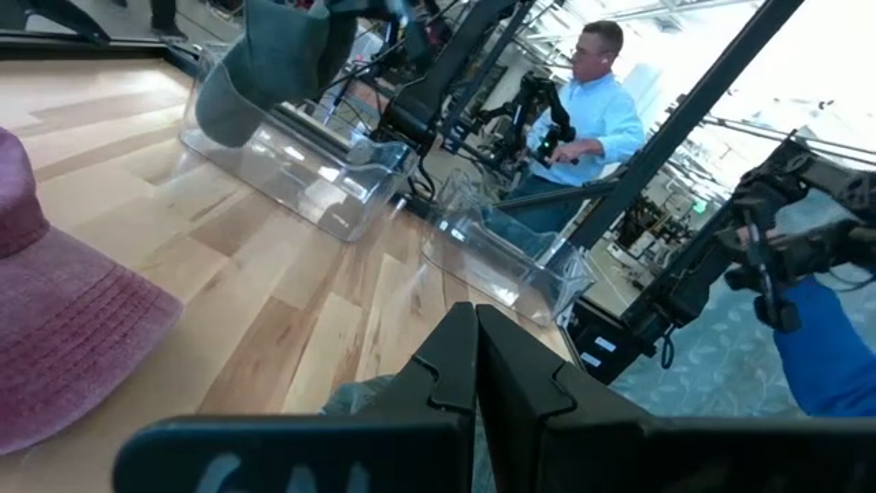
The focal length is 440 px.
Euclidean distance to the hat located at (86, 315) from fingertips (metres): 0.089
